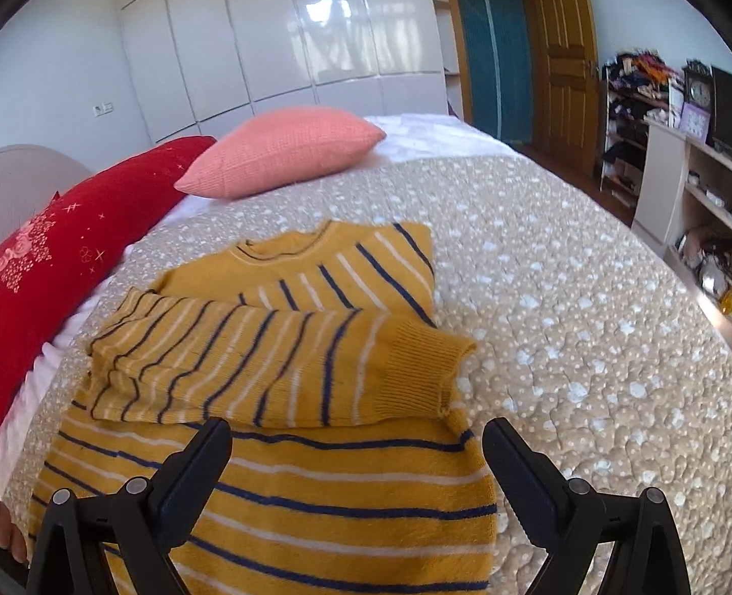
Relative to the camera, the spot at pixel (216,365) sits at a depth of twenty-two centimetres.
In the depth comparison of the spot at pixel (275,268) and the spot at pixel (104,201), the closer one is the spot at pixel (275,268).
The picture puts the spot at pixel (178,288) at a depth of thirty-six centimetres.
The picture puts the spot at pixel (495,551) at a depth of eleven centimetres.
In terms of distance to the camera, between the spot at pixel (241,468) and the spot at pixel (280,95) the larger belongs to the spot at pixel (280,95).
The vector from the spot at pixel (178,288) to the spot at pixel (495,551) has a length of forty-three centimetres.
